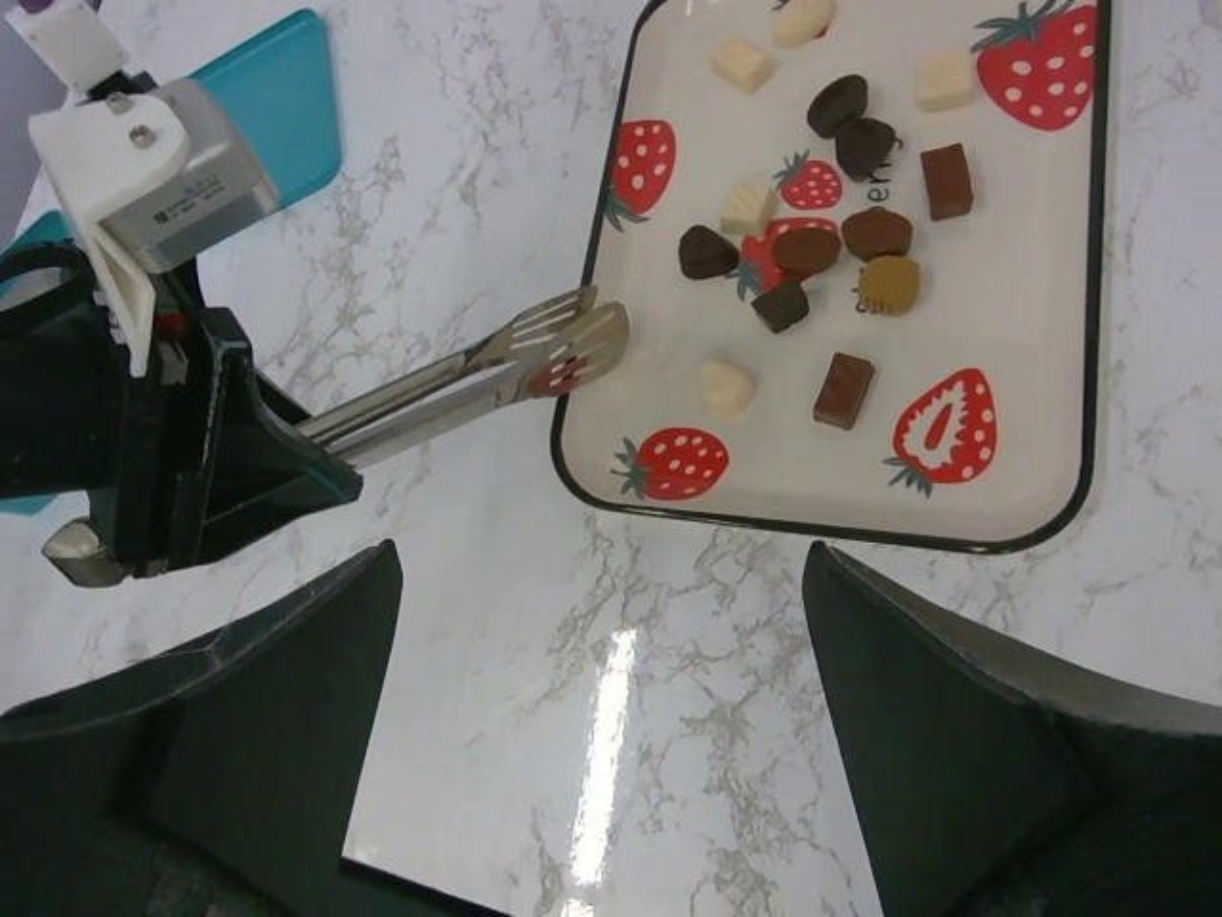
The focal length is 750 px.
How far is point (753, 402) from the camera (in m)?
0.401
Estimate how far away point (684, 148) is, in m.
0.460
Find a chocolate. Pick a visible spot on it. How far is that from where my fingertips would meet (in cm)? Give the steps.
Where the fingertips would meet: at (597, 564), depth ≈ 14.9 cm
Chocolate: at (806, 251), depth ≈ 39.8 cm
Ahead = object depth − fingertip depth = 39.8 − 14.9 = 24.9 cm
Right of the fingertips ≈ 10.8 cm
Down from the fingertips ≈ -13.2 cm
Straight-line distance = √(ahead² + right² + down²) = √(24.9² + 10.8² + (-13.2)²) = 30.2 cm
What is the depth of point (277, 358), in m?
0.541
